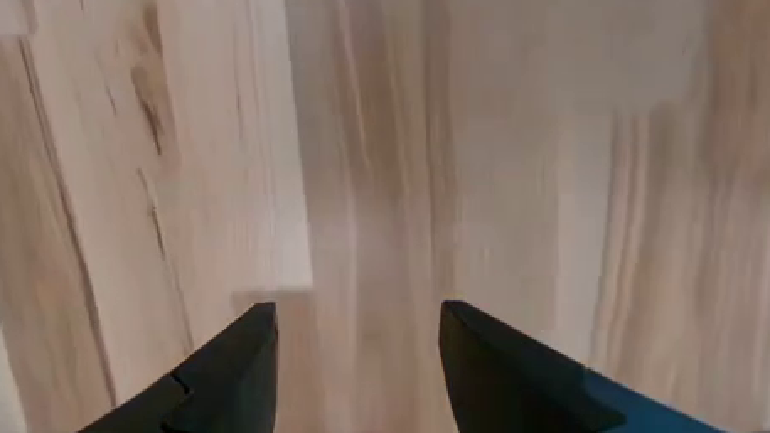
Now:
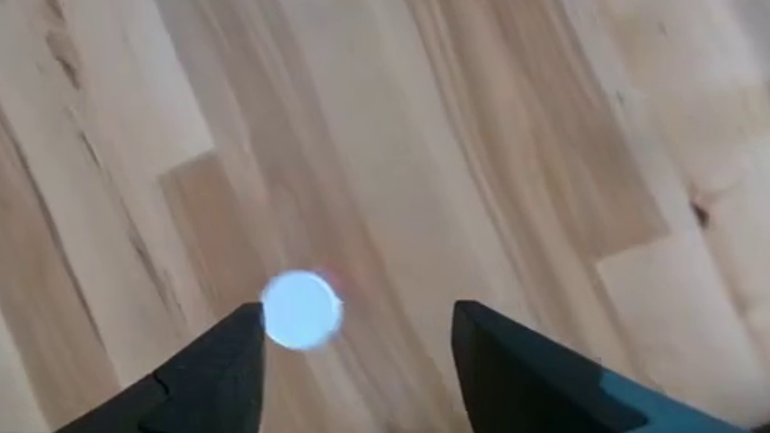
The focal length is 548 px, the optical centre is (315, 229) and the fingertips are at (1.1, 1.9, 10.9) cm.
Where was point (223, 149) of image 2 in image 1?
[322, 290]
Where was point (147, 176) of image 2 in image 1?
[222, 288]
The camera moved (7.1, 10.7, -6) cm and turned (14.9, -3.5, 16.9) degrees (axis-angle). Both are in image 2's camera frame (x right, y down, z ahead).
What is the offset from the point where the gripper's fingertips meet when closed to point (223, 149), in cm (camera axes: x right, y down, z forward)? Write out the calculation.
Match in image 1: (322, 290)
Lens distortion: small
Without the rotation = (322, 290) rotated by (-14.9, 3.5, -16.9) degrees = (397, 430)
Disparity in y = 430 − 149 = 281 px
Pixels from centre = 430 − 229 = 201 px
Depth = (focal length × move down − pixels from centre × move ahead) ÷ disparity = (548 × 10.7 − 201 × (-6)) ÷ 281 = (5863.6 − (-1206)) ÷ 281 = 7069.6 ÷ 281 = 25.2 cm
Right of the camera = (x − centre x) × depth ÷ focal length = (223 − 315) × 25.2 ÷ 548 = -4.2 cm
Down from the camera = (y − centre y) × depth ÷ focal length = (149 − 229) × 25.2 ÷ 548 = -3.7 cm
Offset = (right, down, depth) − fingertips = (-4.2, -3.7, 25.2) − (1.1, 1.9, 10.9) = (-5.3, -5.6, 14.3) cm
Is that point where the fingertips would close? no
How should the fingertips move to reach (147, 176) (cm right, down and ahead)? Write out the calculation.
Match in image 1: (222, 288)
Lens distortion: small
Without the rotation = (222, 288) rotated by (-14.9, 3.5, -16.9) degrees = (295, 459)
Disparity in y = 459 − 176 = 283 px
Pixels from centre = 459 − 229 = 230 px
Depth = (focal length × move down − pixels from centre × move ahead) ÷ disparity = (548 × 10.7 − 230 × (-6)) ÷ 283 = (5863.6 − (-1380)) ÷ 283 = 7243.6 ÷ 283 = 25.6 cm
Right of the camera = (x − centre x) × depth ÷ focal length = (147 − 315) × 25.6 ÷ 548 = -7.8 cm
Down from the camera = (y − centre y) × depth ÷ focal length = (176 − 229) × 25.6 ÷ 548 = -2.5 cm
Offset = (right, down, depth) − fingertips = (-7.8, -2.5, 25.6) − (1.1, 1.9, 10.9) = (-8.9, -4.4, 14.7) cm
Is that point where the fingertips would close? no
